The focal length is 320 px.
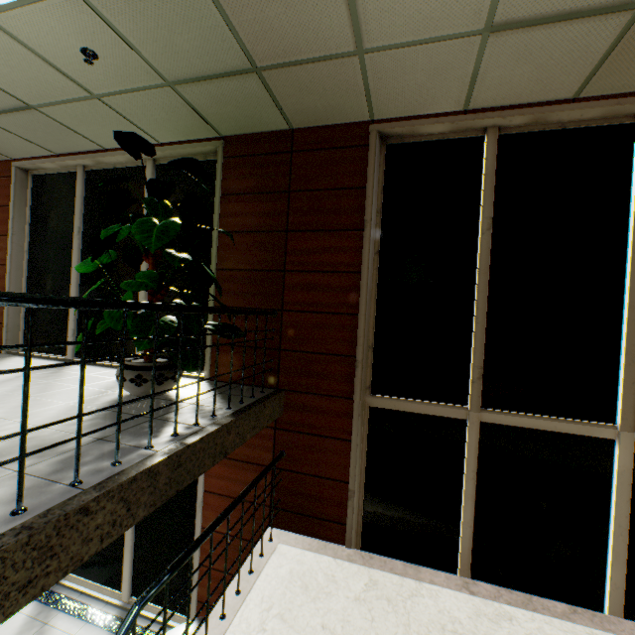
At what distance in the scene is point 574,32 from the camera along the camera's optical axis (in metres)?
2.47

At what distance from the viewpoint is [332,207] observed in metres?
3.87

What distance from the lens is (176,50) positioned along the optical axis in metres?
2.88

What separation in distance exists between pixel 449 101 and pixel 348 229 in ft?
5.42

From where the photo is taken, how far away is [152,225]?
2.91 metres

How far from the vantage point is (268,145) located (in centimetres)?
411

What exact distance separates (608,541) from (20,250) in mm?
9038

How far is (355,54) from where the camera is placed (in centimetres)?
282

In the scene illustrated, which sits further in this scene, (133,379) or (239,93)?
(239,93)

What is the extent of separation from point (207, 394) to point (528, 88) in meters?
4.55

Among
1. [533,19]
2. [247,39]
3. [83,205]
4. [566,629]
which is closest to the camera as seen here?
[533,19]

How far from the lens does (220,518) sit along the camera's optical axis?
2.65 metres

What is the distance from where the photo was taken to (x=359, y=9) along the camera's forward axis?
2.40m

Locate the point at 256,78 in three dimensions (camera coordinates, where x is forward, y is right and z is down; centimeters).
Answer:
(317, -61, -239)

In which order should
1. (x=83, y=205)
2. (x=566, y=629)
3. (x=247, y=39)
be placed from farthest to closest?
(x=83, y=205) → (x=566, y=629) → (x=247, y=39)

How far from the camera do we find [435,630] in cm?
281

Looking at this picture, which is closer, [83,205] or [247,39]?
[247,39]

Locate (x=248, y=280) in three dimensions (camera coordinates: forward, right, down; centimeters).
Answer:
(416, -90, -49)

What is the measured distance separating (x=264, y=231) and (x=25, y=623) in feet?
20.6

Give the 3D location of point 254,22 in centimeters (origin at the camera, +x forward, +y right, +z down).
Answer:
(255, -51, -238)

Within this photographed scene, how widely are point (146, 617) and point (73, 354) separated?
403 cm

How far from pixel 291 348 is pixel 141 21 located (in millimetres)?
3337

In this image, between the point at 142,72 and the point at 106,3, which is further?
the point at 142,72
